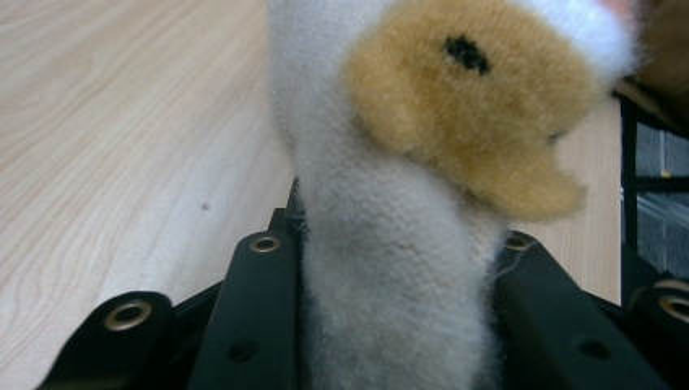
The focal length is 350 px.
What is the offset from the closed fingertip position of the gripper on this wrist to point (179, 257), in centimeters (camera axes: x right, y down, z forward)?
(-9.0, 2.4, 5.7)

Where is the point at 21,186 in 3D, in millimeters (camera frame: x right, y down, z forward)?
(-160, -4, 174)

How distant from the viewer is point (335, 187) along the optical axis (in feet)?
0.20

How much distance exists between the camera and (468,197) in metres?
0.06

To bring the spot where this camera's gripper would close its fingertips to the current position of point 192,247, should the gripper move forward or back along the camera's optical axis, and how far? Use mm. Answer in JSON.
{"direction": "forward", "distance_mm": 61}

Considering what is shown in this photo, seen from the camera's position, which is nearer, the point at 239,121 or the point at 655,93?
the point at 239,121

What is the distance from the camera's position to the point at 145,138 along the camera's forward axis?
0.653 feet

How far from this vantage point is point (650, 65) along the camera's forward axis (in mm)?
278

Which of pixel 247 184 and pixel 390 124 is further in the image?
pixel 247 184

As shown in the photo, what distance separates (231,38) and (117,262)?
17.1cm

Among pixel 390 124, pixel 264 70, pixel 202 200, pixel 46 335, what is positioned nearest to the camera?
pixel 390 124

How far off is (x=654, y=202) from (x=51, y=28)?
1.74 metres

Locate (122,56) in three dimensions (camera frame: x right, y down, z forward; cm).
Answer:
(-14.3, -9.0, 22.6)

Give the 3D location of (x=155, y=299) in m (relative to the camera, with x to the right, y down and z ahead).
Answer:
(-0.035, 0.020, 0.065)

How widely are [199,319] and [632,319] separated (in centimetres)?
8.4

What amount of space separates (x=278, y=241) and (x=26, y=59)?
23.8 cm

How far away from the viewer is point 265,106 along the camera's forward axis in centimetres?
22.6

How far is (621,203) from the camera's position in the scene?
0.783 ft

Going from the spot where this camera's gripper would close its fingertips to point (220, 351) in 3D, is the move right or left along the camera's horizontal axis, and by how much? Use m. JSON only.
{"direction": "left", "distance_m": 0.029}

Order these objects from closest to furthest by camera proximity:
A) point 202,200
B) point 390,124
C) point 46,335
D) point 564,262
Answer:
point 390,124
point 46,335
point 202,200
point 564,262

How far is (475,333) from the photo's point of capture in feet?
0.21

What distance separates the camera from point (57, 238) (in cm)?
16.5

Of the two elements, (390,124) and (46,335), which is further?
(46,335)

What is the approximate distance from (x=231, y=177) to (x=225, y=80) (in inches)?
3.00

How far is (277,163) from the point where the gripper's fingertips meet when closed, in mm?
109

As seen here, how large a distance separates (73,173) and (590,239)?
30.0cm

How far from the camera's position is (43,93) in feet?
0.66
